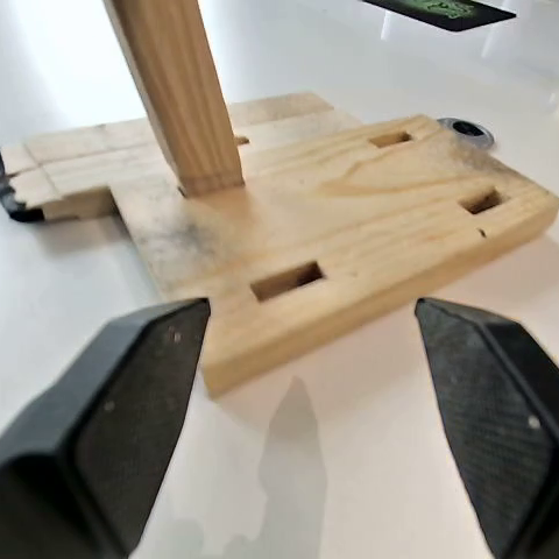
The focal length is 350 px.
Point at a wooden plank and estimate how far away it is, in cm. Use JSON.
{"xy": [161, 34], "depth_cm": 14.0}
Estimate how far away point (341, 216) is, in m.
0.187
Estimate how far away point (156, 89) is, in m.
0.152
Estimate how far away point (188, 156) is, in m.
0.176
